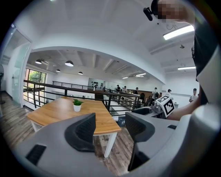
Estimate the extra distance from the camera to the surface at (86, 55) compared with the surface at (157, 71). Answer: about 1.36 m
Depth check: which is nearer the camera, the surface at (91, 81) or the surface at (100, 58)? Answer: the surface at (100, 58)
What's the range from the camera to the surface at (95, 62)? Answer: about 4.82 m
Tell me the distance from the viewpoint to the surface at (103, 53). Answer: about 1.41 m
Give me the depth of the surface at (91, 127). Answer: about 0.07 m
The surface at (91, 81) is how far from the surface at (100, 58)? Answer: about 3.03 m
